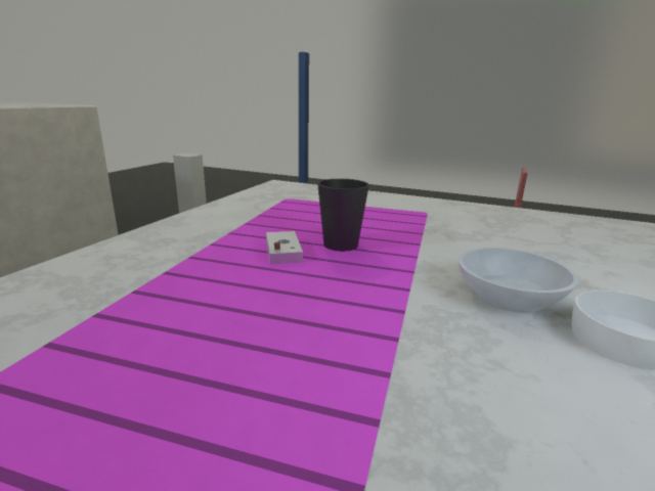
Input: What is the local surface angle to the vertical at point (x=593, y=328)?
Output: 3°
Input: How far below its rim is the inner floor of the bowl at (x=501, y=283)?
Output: 2.6 cm
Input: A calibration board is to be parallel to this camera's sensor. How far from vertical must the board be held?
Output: 21°
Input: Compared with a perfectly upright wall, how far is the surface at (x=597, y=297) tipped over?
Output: 2°
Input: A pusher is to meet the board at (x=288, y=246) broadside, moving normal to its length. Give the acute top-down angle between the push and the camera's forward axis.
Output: 78°
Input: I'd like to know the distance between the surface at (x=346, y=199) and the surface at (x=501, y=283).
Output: 20.0 cm
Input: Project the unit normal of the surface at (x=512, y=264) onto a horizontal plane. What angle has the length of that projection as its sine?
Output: 56°
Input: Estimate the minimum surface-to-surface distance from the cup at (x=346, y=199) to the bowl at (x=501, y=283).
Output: 13.7 cm
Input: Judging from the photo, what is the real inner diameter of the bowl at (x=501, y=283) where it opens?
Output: 10.3 cm
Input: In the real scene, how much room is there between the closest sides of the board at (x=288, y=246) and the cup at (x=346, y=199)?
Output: 3.4 cm
